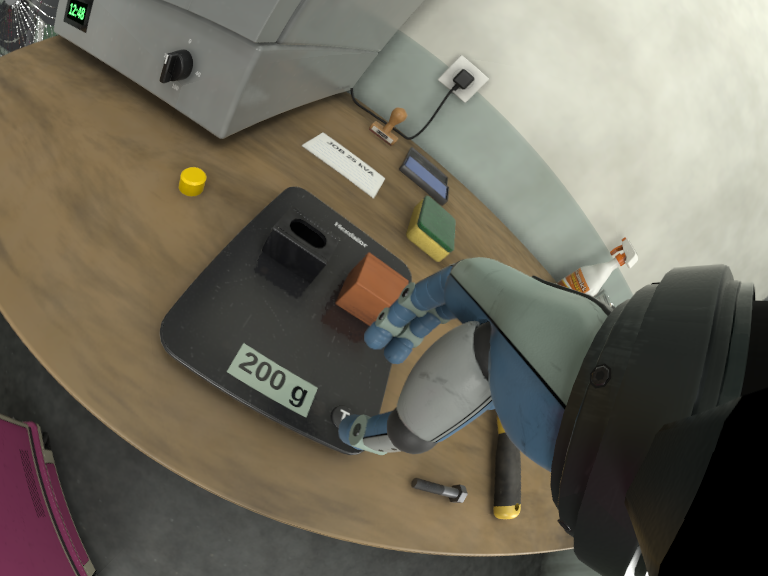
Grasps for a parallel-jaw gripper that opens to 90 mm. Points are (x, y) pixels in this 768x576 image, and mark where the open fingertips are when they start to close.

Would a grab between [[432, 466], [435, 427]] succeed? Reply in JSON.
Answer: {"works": false, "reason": "misses"}

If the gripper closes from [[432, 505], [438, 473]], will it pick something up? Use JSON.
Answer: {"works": true}

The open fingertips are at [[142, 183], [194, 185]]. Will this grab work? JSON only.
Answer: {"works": false, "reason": "finger_hits_object"}

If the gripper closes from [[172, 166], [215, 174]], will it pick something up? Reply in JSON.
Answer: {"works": false, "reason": "misses"}

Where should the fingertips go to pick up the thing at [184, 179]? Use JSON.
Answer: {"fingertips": [[168, 181], [214, 189]]}

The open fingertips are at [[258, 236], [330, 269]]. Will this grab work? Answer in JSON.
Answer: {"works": true}

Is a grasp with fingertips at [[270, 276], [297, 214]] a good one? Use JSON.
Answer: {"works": true}

